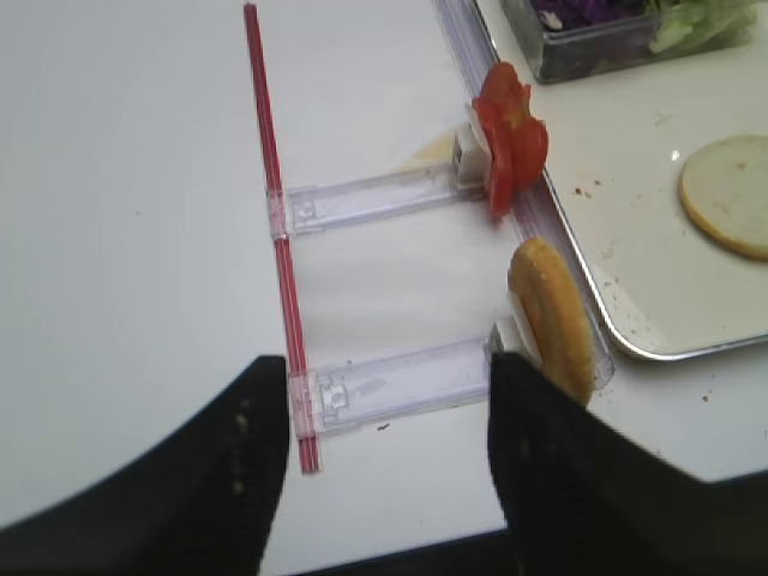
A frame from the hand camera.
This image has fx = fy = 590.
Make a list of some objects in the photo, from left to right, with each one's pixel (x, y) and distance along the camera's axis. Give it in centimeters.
1. red rod: [309, 449], 33.9 cm
2. red tomato slice: [517, 141], 37.7 cm
3. round beige slice: [550, 297], 27.5 cm
4. clear plastic container: [552, 55], 43.7 cm
5. white tray: [621, 142], 42.7 cm
6. green lettuce: [685, 25], 43.7 cm
7. round beige slice: [724, 185], 39.1 cm

